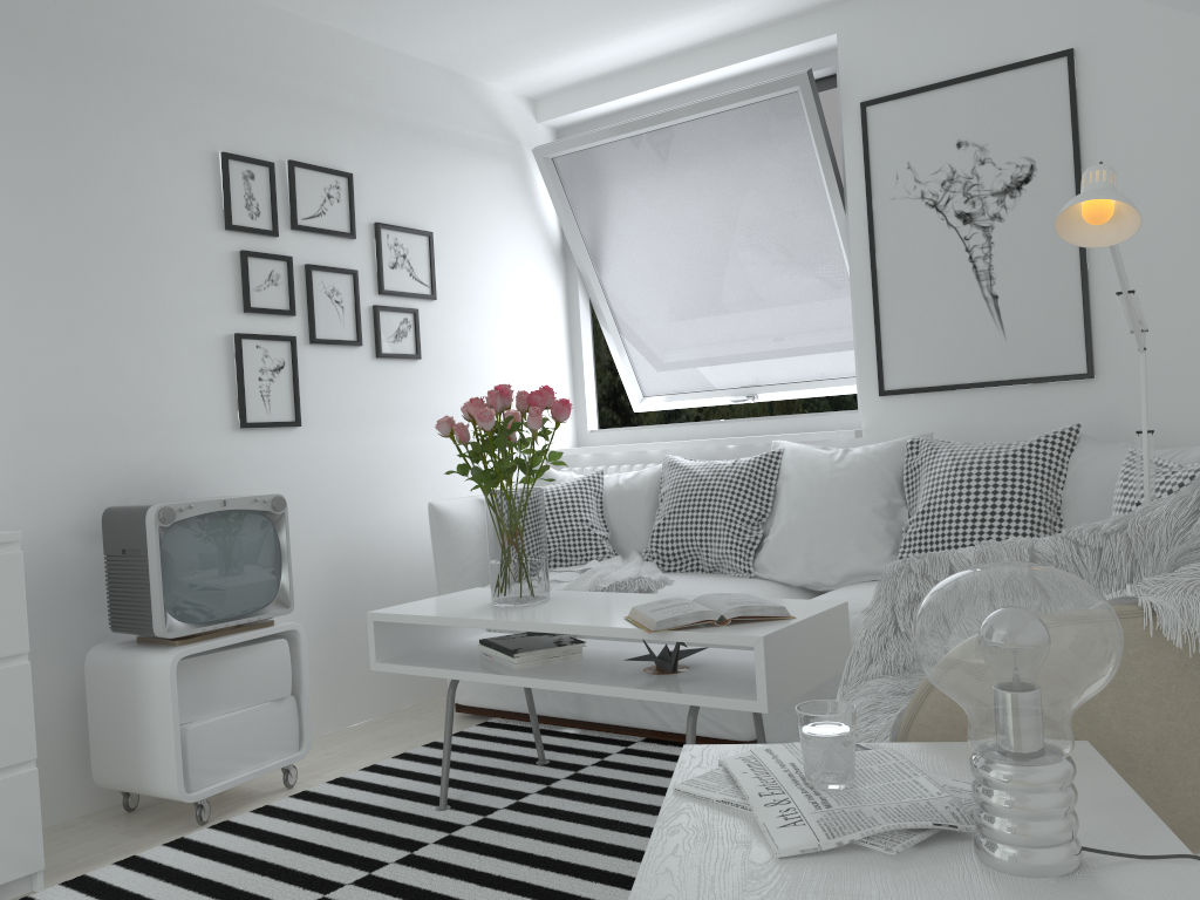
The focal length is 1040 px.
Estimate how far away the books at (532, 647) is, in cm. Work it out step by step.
Edges: (481, 652), (583, 640)
Actual size ≈ 27.5 cm
Size in the image = √((583 - 481)² + (652 - 640)²) = 103 px
Depth = focal length · actual size / size in the image = 1040 · 27.5 / 103 = 277.7 cm
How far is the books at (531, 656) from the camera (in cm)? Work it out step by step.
Edges: (481, 653), (582, 651)
Actual size ≈ 27.1 cm
Size in the image = √((582 - 481)² + (653 - 651)²) = 101 px
Depth = focal length · actual size / size in the image = 1040 · 27.1 / 101 = 279.0 cm
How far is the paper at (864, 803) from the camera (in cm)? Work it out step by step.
Edges: (753, 815), (968, 785)
Actual size ≈ 24.5 cm
Size in the image = √((968 - 753)² + (815 - 785)²) = 217 px
Depth = focal length · actual size / size in the image = 1040 · 24.5 / 217 = 117.4 cm
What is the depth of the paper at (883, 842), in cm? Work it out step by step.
Edges: (676, 789), (970, 804)
Actual size ≈ 33.2 cm
Size in the image = √((970 - 676)² + (804 - 789)²) = 294 px
Depth = focal length · actual size / size in the image = 1040 · 33.2 / 294 = 117.4 cm
